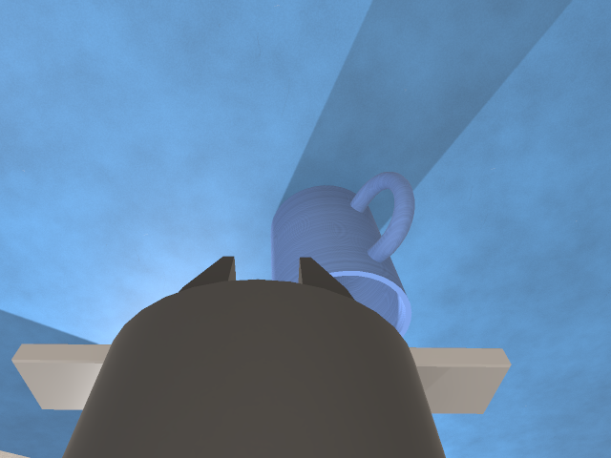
Check: the surface at (107, 298) nearer than 10 centimetres to camera?
(A) No (B) Yes
Answer: (A) No
How far is the surface at (473, 287) from where the picture was taken?
(A) 13.5 centimetres (B) 32.8 centimetres (C) 8.6 centimetres (D) 21.0 centimetres
Answer: (B) 32.8 centimetres
Let me know the depth of the mug at pixel (347, 241).
(A) 10.2 centimetres (B) 21.0 centimetres (C) 5.0 centimetres
Answer: (B) 21.0 centimetres
Please give distance of the surface at (576, 77) from the mug at pixel (347, 241).
(A) 16.6 centimetres (B) 25.9 centimetres
Answer: (A) 16.6 centimetres
Say the depth of the surface at (10, 137).
(A) 9.4 centimetres (B) 14.5 centimetres (C) 22.4 centimetres (D) 6.0 centimetres
Answer: (C) 22.4 centimetres
